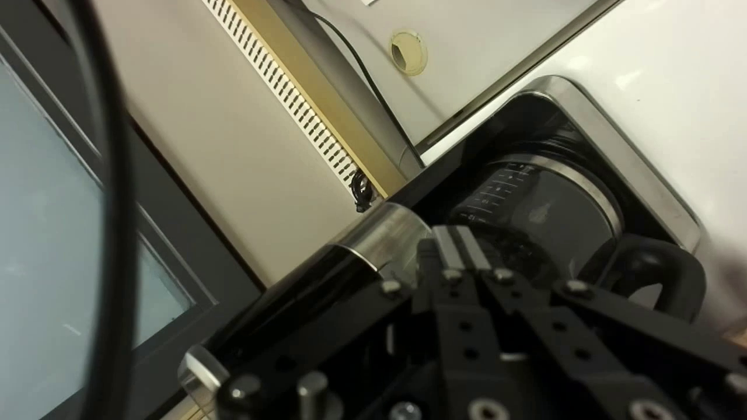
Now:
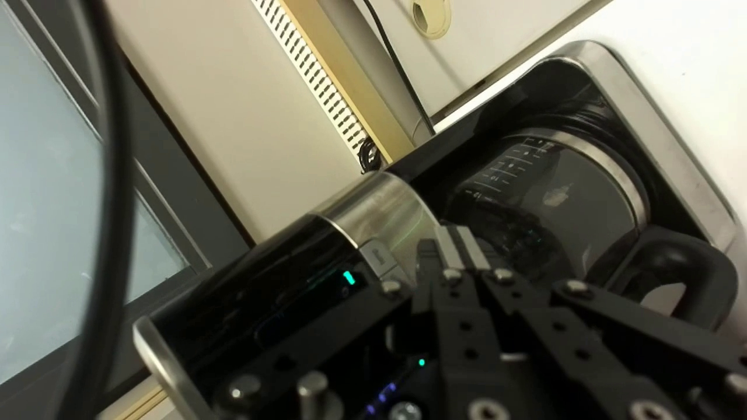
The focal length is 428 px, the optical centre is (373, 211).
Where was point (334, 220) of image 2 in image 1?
[352, 248]
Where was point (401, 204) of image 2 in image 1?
[408, 229]
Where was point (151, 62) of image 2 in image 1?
[149, 112]
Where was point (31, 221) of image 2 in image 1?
[38, 273]
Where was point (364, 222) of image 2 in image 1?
[379, 247]
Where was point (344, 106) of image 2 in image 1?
[334, 141]
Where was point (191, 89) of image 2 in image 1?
[188, 135]
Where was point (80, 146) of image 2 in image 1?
[83, 196]
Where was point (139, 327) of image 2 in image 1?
[192, 353]
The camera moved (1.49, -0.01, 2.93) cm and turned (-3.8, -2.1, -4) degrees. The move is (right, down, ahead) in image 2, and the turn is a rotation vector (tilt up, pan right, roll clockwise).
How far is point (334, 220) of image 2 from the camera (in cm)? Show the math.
Match in image 1: (352, 248)
Lens distortion: small
Without the rotation = (352, 248) rotated by (3.8, 2.1, 4) degrees = (366, 219)
Shift in x = 366 - 334 = 32 px
Pixels from centre = 366 - 373 = -7 px
Depth = (focal length * move right - pixels from centre * move ahead) / shift = (428 * 1.49 - (-7) * 2.93) / 32 = (637.72 - (-20.51)) / 32 = 658.23 / 32 = 20.6 cm
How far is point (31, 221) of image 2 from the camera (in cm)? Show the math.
Match in image 1: (38, 273)
Lens distortion: small
Without the rotation = (38, 273) rotated by (3.8, 2.1, 4) degrees = (62, 221)
Shift in x = 62 - 31 = 31 px
Pixels from centre = 62 - 373 = -311 px
Depth = (focal length * move right - pixels from centre * move ahead) / shift = (428 * 1.49 - (-311) * 2.93) / 31 = (637.72 - (-911.23)) / 31 = 1548.95 / 31 = 50.0 cm
